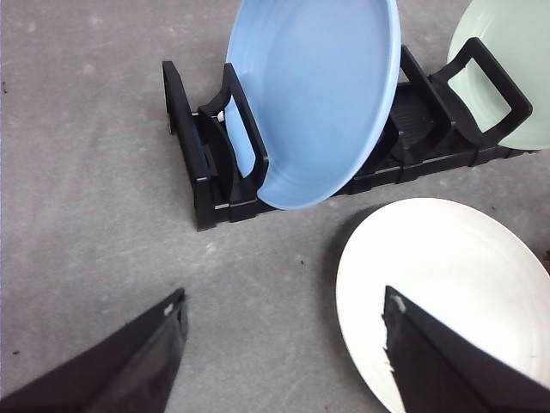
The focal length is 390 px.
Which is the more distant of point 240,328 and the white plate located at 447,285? The white plate located at 447,285
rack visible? Yes
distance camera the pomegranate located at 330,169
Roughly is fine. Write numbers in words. Not in the image
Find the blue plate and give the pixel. 318,95
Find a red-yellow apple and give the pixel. Red-yellow apple not found
